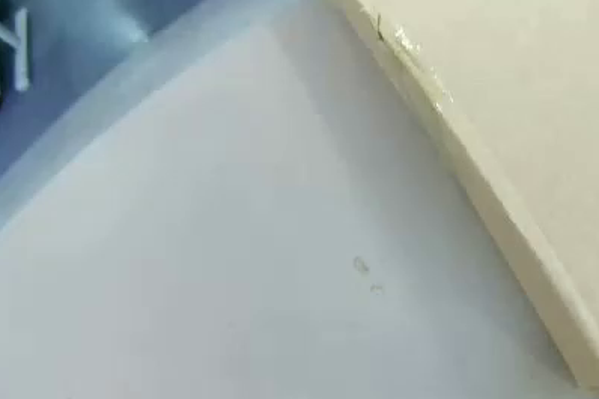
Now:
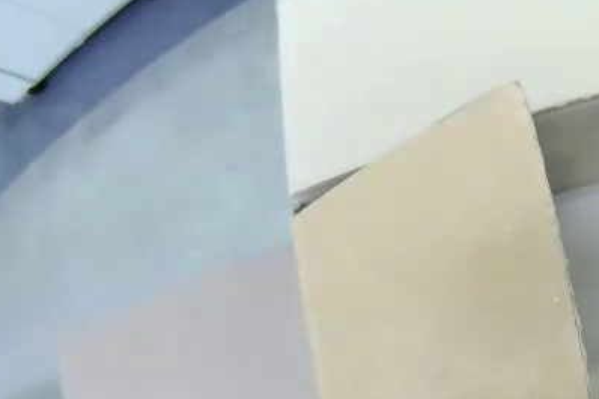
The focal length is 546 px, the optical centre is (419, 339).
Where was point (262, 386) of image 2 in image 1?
[196, 198]
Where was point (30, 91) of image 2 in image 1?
out of view
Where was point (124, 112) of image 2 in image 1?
out of view
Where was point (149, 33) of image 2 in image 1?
out of view
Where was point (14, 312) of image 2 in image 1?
out of view
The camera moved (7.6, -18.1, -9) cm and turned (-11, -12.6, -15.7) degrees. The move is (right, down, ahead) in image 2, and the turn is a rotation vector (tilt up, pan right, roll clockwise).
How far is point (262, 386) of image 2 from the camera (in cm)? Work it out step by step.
Match in image 1: (196, 198)
Lens distortion: too large to triangulate
Estimated depth ~ 35.8 cm
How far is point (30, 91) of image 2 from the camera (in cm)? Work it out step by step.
Match in image 1: out of view, so can't triangulate
Estimated depth ~ 186.7 cm
